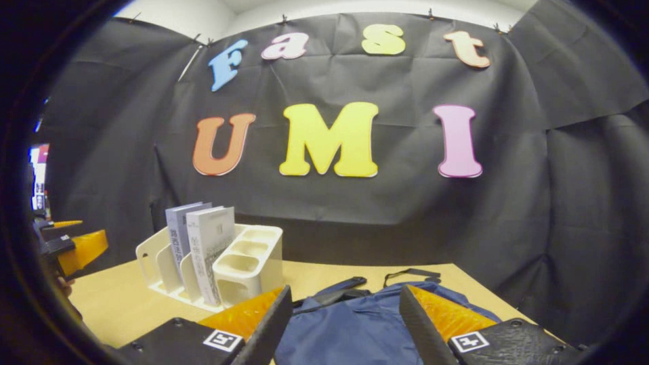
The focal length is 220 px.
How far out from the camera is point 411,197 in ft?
2.309

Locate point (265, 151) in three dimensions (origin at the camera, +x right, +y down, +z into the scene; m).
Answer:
(-0.228, -0.140, 0.835)

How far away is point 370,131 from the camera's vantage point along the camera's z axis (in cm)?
75.8

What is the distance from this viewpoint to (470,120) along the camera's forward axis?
2.138 feet

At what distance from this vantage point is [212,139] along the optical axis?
0.884m

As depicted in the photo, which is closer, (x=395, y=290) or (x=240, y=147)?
(x=395, y=290)

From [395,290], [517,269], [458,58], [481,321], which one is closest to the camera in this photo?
[481,321]

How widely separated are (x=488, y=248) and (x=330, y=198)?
64.0 centimetres

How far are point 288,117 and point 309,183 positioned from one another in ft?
1.012

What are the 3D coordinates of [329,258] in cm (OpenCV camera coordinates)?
(1.6, 31.1, 76.7)

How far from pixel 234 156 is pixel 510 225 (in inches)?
44.25

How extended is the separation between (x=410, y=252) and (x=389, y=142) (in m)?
0.453

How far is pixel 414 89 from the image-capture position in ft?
2.437

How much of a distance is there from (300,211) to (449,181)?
1.750ft

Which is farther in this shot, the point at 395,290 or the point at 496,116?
the point at 496,116

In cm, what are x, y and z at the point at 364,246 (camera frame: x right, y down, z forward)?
(13.9, 25.4, 74.3)

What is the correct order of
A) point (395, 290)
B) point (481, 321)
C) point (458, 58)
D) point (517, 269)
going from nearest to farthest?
point (481, 321)
point (395, 290)
point (517, 269)
point (458, 58)

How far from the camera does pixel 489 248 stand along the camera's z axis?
632mm

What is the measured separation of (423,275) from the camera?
0.631m

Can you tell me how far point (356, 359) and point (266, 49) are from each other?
1321 mm

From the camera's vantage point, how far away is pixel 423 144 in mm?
702

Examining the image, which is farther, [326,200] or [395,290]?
[326,200]

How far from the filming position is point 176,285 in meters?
0.437
